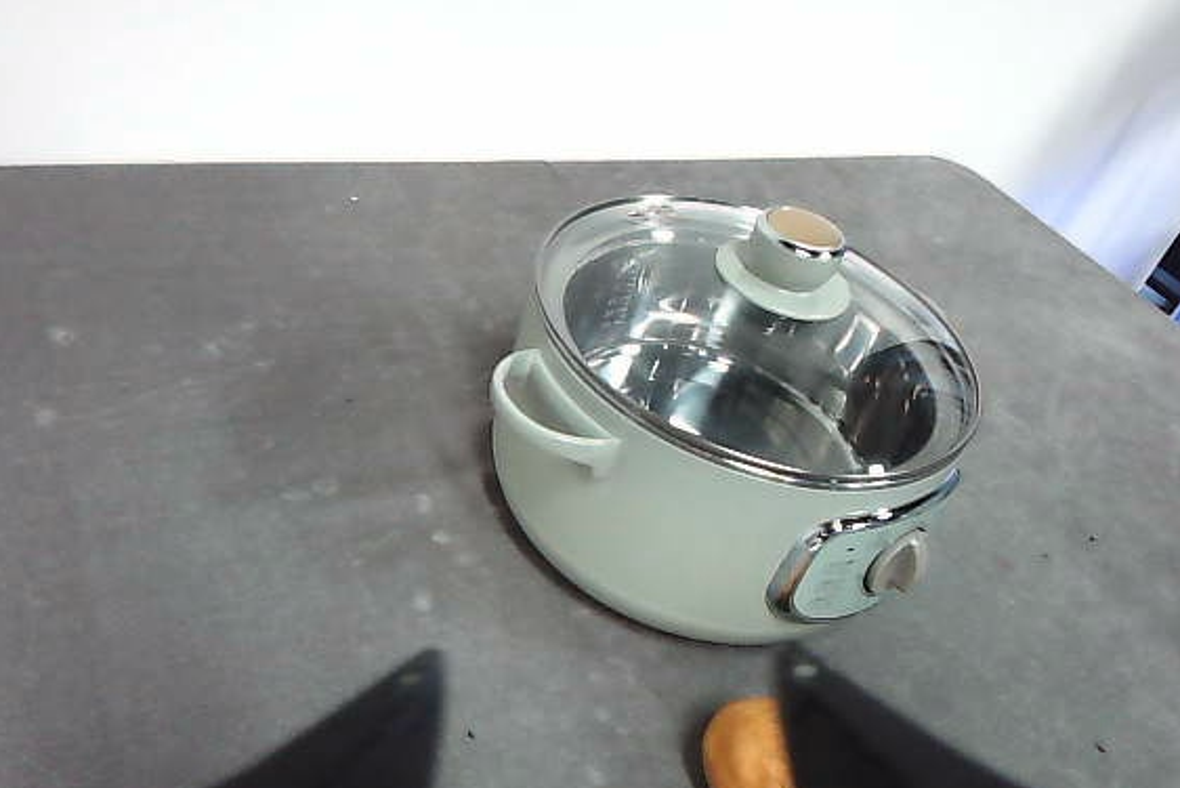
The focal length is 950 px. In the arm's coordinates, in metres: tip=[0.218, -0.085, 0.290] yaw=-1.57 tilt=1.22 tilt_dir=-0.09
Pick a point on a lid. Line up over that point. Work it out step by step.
Lid: pixel (746, 335)
Going straight down, the gripper lands: below the image
Error right in the image ≈ 0.108 m
Error up in the image ≈ 0.346 m
Image right, in the arm's axes = (cos(yaw), sin(yaw)) = (cos(-1.57), sin(-1.57)) = (0.001, -1.000)
Image up, in the arm's axes = (-sin(yaw), cos(yaw)) = (1.000, 0.001)
Move = error right × image right + error up × image up = 0.108 × (0.001, -1.000) + 0.346 × (1.000, 0.001) = (0.346, -0.108) m
Target = tip + move = (0.218, -0.085) + (0.346, -0.108) = (0.564, -0.193) m
Length of the move = √(0.346² + (-0.108)²) = 0.362 m
Lined up before moving (within 0.02 m)? 0.362 ≥ 0.02, so no
